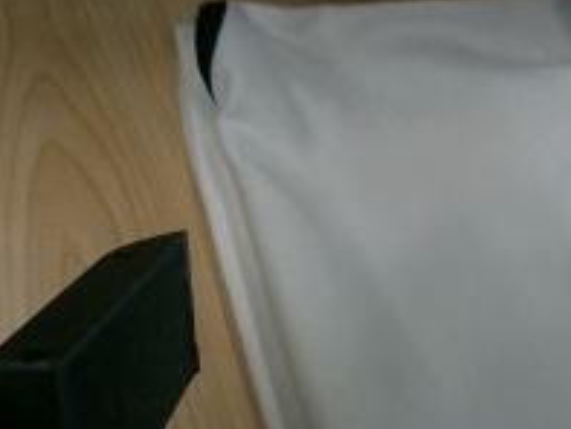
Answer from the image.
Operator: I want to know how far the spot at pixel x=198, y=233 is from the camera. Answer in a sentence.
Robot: Its depth is about 18.0 cm.
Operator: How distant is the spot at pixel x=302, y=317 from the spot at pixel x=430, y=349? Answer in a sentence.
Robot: It comes to 3.4 cm.
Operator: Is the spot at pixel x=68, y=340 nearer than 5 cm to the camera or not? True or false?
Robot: False.
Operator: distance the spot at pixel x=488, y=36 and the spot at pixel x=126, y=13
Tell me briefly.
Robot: Around 12.9 cm.
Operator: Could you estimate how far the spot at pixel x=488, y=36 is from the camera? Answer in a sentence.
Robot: It's 22.2 cm away.
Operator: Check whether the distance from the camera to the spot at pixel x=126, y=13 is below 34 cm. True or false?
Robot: True.
